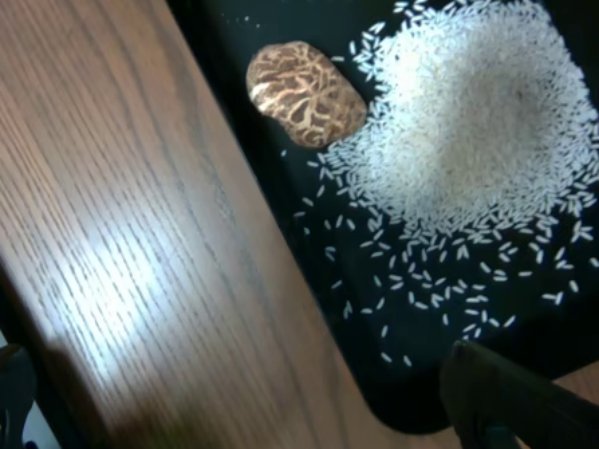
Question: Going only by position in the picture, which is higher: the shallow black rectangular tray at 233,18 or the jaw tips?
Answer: The shallow black rectangular tray at 233,18.

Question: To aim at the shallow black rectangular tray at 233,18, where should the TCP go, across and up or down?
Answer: Left 0.3 cm, up 6.3 cm.

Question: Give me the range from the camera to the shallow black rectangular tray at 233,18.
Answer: 23.7 cm.

